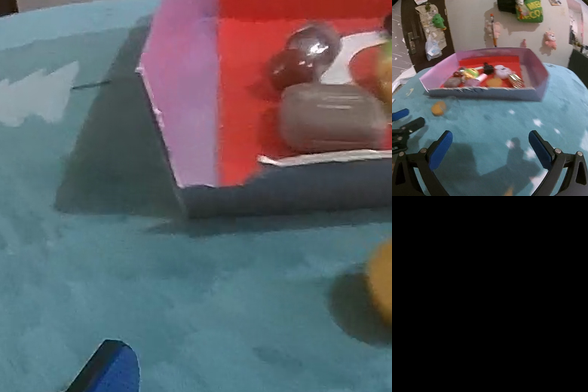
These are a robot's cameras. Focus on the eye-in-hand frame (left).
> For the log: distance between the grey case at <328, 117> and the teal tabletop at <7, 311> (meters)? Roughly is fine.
0.16 meters
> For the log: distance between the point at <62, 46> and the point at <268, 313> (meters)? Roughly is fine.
0.28 meters
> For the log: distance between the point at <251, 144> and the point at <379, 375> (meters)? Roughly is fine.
0.12 meters
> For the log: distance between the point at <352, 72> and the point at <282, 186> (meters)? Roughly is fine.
0.14 meters
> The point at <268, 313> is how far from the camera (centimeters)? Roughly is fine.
16 centimeters
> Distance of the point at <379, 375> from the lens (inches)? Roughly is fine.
5 inches
